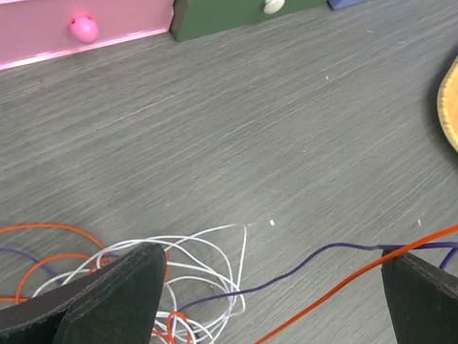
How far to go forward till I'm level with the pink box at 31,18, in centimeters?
~16.7 cm
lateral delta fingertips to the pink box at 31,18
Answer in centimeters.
15.7 cm to the left
